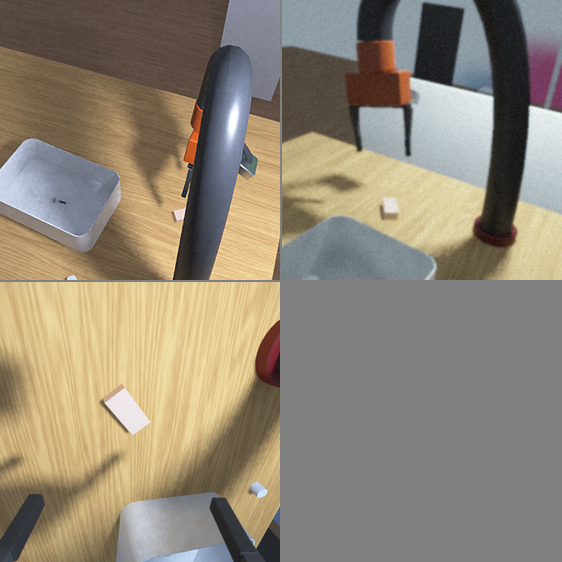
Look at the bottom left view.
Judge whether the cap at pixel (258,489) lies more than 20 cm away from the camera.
Yes
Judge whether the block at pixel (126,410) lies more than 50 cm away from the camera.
No
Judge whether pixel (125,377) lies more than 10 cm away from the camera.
Yes
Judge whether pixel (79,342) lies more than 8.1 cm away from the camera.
Yes
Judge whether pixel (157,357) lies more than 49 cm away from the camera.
No
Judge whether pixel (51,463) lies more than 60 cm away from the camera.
No
